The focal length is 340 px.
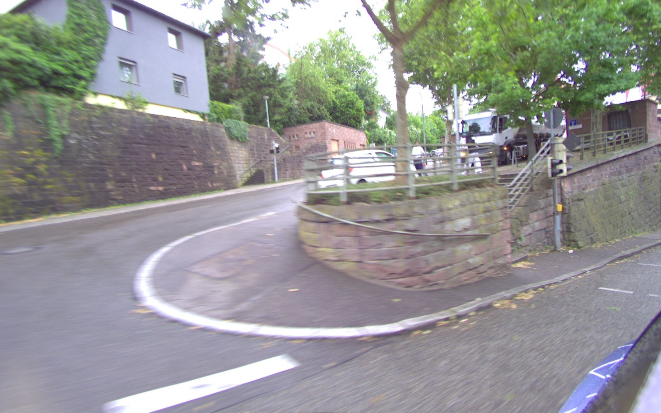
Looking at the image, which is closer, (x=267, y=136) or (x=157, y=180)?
(x=157, y=180)

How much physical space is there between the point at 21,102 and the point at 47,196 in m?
3.99

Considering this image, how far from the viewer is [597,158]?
12.7 meters

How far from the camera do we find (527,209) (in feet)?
31.5

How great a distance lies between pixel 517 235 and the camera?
921 cm

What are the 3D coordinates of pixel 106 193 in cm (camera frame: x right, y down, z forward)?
(-1074, -41, 1674)

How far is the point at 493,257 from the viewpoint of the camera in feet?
22.8

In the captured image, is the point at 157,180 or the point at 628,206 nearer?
the point at 628,206

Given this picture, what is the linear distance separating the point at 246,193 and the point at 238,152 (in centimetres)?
1077

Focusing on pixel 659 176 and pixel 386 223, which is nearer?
pixel 386 223

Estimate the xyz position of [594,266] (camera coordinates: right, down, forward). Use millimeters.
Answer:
(6454, 1489, 8235)

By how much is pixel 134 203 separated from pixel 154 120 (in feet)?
17.4

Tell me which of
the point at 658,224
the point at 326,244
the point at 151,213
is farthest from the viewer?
the point at 658,224

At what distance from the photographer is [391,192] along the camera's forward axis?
19.2 ft

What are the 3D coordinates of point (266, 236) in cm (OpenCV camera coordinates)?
(-124, 68, 710)

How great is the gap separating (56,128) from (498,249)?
59.5 feet

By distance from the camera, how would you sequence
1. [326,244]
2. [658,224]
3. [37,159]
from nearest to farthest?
[326,244], [37,159], [658,224]

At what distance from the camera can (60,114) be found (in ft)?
51.5

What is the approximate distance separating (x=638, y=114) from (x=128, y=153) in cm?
2922

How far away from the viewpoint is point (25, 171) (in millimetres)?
14062

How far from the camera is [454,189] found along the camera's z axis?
21.2 ft

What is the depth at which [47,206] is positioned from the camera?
14.4 metres

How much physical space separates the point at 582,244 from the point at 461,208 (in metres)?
7.41
